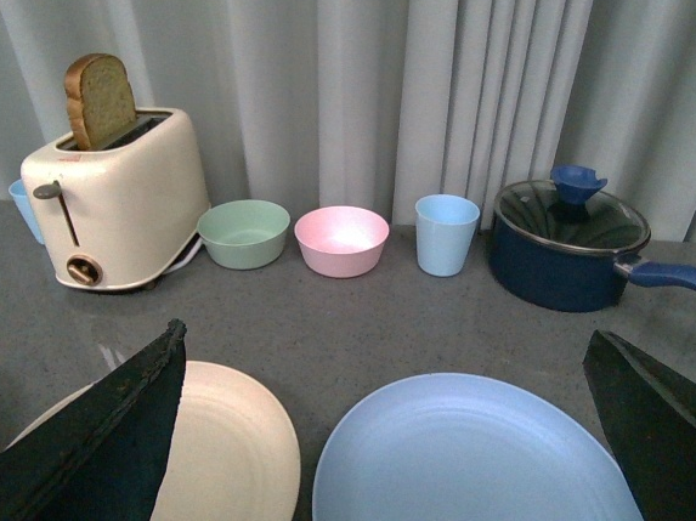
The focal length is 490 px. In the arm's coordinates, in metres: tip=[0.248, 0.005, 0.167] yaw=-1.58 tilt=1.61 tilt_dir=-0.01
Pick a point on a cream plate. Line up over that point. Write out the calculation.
Cream plate: at (226, 441)
Where the gripper would land: below the image
Gap right in the image ≈ -0.108 m
Gap up in the image ≈ 0.182 m
Image right, in the arm's axes = (cos(yaw), sin(yaw)) = (cos(-1.58), sin(-1.58)) = (-0.009, -1.000)
Image up, in the arm's axes = (-sin(yaw), cos(yaw)) = (1.000, -0.009)
Move = gap right × image right + gap up × image up = -0.108 × (-0.009, -1.000) + 0.182 × (1.000, -0.009) = (0.183, 0.106) m
Target = tip + move = (0.248, 0.005) + (0.183, 0.106) = (0.431, 0.111) m
Distance to move = √(0.183² + 0.106²) = 0.211 m
Lined up before moving (within 0.02 m)? 0.211 ≥ 0.02, so no
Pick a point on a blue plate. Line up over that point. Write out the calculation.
Blue plate: at (475, 454)
Where the gripper would land: below the image
Gap right in the image ≈ 0.088 m
Gap up in the image ≈ 0.178 m
Image right, in the arm's axes = (cos(yaw), sin(yaw)) = (cos(-1.58), sin(-1.58)) = (-0.009, -1.000)
Image up, in the arm's axes = (-sin(yaw), cos(yaw)) = (1.000, -0.009)
Move = gap right × image right + gap up × image up = 0.088 × (-0.009, -1.000) + 0.178 × (1.000, -0.009) = (0.177, -0.090) m
Target = tip + move = (0.248, 0.005) + (0.177, -0.090) = (0.425, -0.085) m
Distance to move = √(0.177² + (-0.090)²) = 0.199 m
Lined up before moving (within 0.02 m)? 0.199 ≥ 0.02, so no
